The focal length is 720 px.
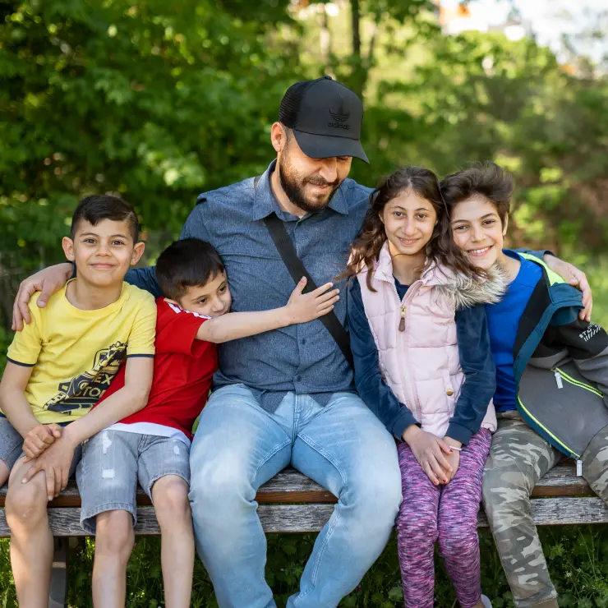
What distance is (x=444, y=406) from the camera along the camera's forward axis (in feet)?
9.30

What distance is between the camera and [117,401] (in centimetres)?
275

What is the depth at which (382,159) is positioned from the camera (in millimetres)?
8242

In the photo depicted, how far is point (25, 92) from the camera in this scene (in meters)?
6.52

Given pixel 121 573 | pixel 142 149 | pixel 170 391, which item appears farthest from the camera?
pixel 142 149

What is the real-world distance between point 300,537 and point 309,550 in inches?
3.0

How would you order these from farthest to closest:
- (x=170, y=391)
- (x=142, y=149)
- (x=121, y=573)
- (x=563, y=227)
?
(x=563, y=227)
(x=142, y=149)
(x=170, y=391)
(x=121, y=573)

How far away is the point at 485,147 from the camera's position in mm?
18547

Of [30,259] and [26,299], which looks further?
[30,259]

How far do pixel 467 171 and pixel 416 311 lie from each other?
0.63m

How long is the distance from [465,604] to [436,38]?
30.3ft

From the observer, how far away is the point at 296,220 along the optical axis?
317 cm

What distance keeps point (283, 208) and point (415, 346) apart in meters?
0.86

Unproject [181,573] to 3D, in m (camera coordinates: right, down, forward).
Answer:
(-0.41, 0.91, 2.44)

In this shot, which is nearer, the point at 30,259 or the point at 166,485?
the point at 166,485

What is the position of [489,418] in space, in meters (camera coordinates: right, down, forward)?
(0.75, 0.46, 2.92)

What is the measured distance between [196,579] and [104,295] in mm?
1288

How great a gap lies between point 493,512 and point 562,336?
0.75 meters

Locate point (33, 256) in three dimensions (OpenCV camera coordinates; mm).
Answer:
(-2535, -442, 6758)

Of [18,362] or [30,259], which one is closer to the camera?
[18,362]

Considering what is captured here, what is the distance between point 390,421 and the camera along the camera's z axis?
2.80 m

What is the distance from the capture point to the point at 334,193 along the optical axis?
10.5 ft

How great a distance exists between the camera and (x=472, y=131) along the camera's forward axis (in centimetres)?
1838
